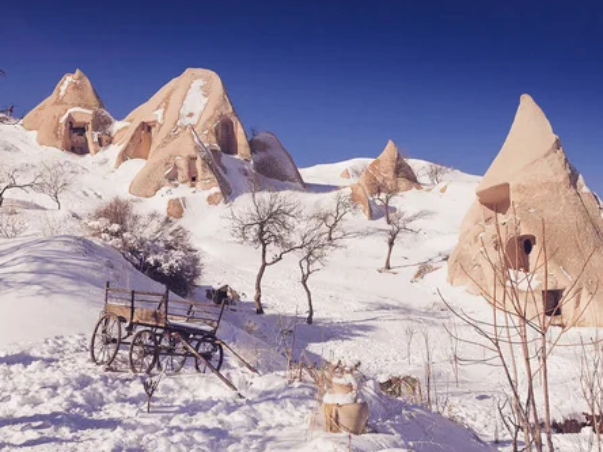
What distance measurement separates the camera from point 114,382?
599 centimetres

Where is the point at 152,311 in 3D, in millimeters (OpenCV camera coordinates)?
(-1805, 1043, 6389)

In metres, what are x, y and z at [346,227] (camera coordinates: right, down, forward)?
(2.82, 0.08, 31.59)

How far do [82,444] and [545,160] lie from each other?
18133 millimetres

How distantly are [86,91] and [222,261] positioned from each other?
27.5 m

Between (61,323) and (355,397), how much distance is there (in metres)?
5.34

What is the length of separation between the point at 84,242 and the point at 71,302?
401 centimetres

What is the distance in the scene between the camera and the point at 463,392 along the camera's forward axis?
10.6 meters

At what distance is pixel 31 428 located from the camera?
4546 millimetres

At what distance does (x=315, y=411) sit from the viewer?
4.73 m

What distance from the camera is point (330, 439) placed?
3969 mm

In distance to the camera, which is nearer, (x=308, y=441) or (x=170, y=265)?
(x=308, y=441)

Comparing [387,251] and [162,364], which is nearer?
[162,364]

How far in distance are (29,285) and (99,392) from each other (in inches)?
155

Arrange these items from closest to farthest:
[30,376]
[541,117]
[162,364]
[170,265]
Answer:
[30,376] < [162,364] < [170,265] < [541,117]

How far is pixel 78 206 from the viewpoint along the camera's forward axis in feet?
96.2

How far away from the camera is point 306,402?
5.27 m

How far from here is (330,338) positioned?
15207mm

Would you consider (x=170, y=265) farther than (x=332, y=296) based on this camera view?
No

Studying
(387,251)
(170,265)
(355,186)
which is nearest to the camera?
(170,265)

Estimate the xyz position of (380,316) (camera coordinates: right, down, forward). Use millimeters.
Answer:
(2829, 3228, 18133)

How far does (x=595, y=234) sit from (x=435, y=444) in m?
15.0

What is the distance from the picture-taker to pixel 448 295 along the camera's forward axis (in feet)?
66.4
